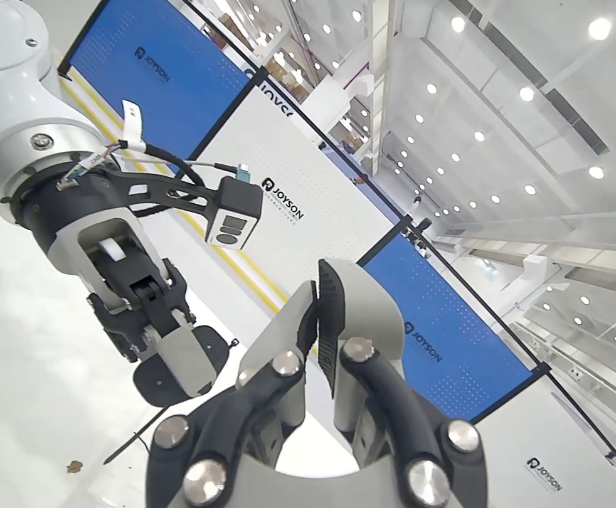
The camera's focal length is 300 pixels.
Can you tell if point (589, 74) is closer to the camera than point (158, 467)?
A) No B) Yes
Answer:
A
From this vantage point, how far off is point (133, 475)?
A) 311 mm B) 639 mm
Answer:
A
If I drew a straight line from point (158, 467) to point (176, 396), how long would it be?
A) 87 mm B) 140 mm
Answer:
B
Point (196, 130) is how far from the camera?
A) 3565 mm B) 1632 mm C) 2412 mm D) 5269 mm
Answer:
B
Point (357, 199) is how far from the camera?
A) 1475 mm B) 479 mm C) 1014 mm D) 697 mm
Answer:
A
